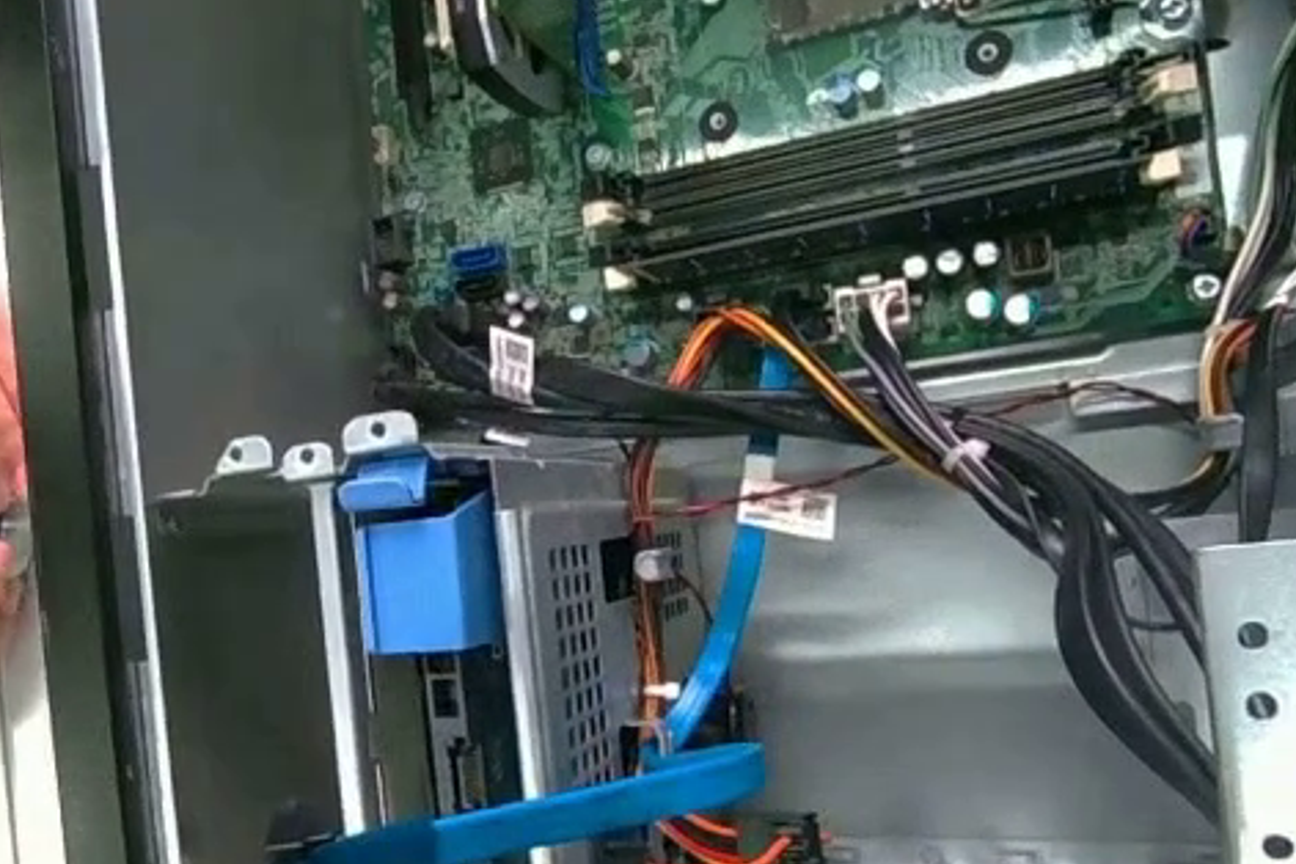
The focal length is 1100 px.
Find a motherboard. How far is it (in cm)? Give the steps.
Position in the image: (785, 75)
Edge pixels: (372, 108), (1203, 108)
Size in the image = 1203 − 372 = 831 px
Physical size ≈ 24.7 cm
Distance = focal length × physical size ÷ size in the image = 1100 × 24.7 ÷ 831 = 32.7 cm
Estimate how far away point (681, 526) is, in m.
0.329
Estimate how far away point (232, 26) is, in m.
0.299
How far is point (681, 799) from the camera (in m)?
0.179
